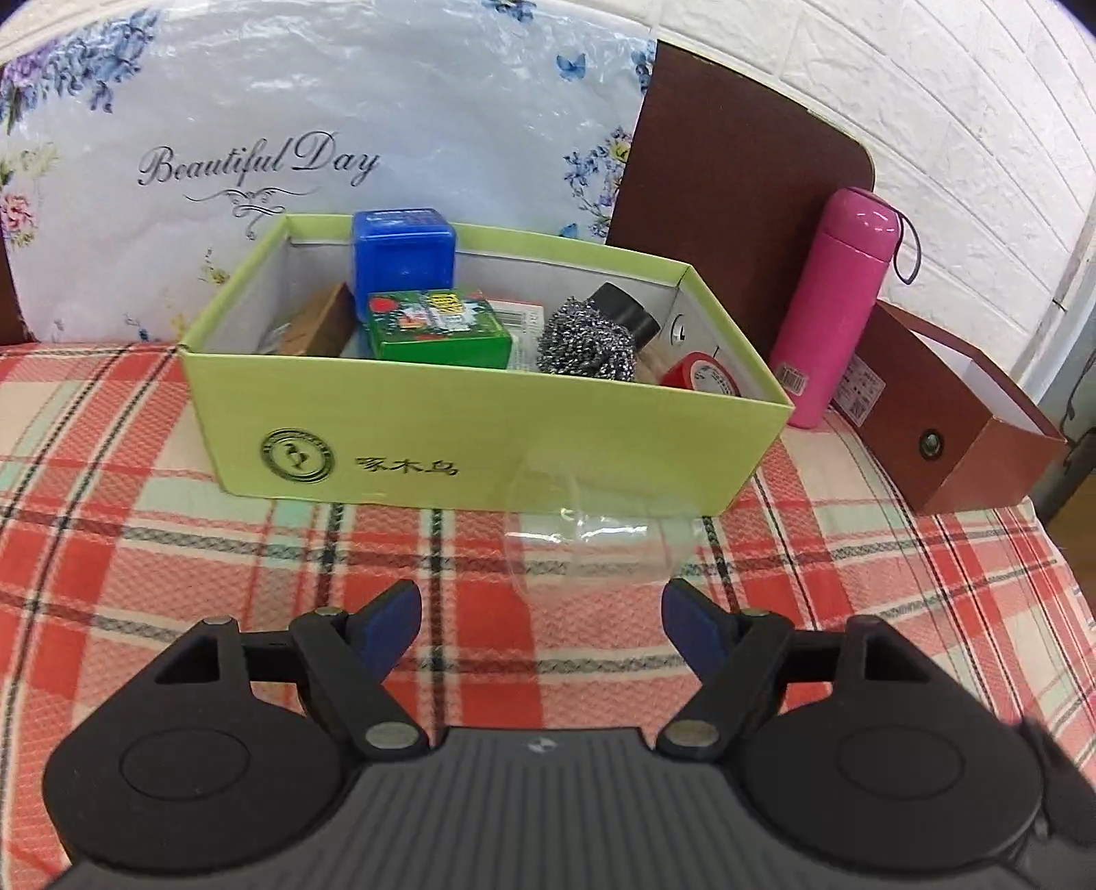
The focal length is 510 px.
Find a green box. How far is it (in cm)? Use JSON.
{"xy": [451, 326], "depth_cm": 22.8}
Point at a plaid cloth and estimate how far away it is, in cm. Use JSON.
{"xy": [123, 542], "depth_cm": 18.3}
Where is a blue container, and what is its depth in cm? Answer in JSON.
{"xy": [401, 248], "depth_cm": 24.2}
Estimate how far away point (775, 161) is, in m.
0.288
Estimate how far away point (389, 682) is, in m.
0.183
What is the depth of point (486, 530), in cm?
24.8
